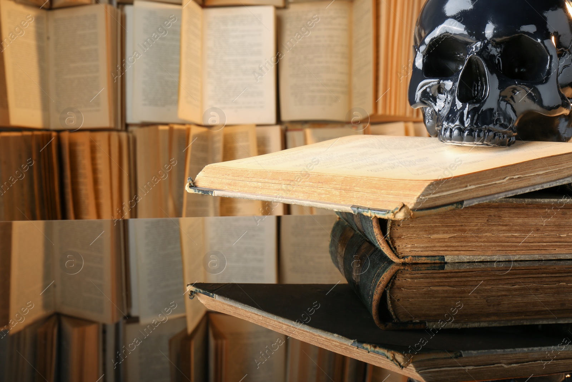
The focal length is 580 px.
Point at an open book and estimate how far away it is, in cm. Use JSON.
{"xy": [227, 65], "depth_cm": 102.4}
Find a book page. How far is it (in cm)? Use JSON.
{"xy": [79, 67], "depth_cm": 95.8}
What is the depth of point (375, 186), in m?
0.380
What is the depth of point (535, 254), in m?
0.422
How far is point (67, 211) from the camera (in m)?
0.969
